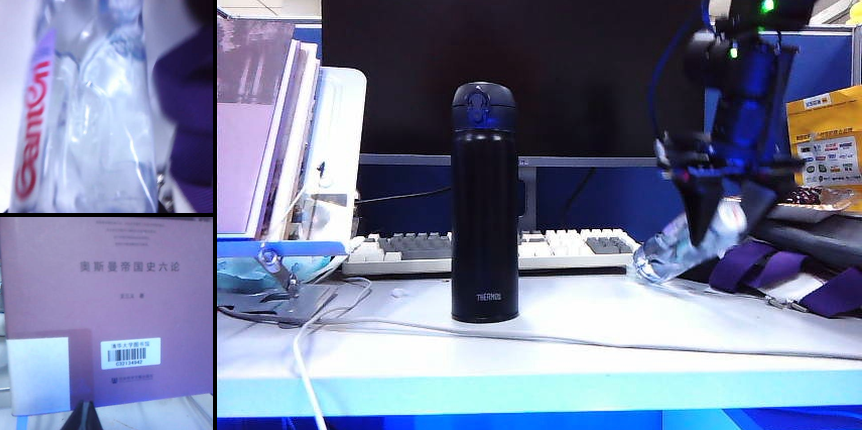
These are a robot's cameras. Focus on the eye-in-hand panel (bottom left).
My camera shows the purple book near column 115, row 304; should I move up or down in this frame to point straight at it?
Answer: Up.
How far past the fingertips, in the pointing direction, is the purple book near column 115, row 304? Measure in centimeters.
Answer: 5.2 cm.
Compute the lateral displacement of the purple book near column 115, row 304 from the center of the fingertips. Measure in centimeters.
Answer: 1.5 cm to the right.
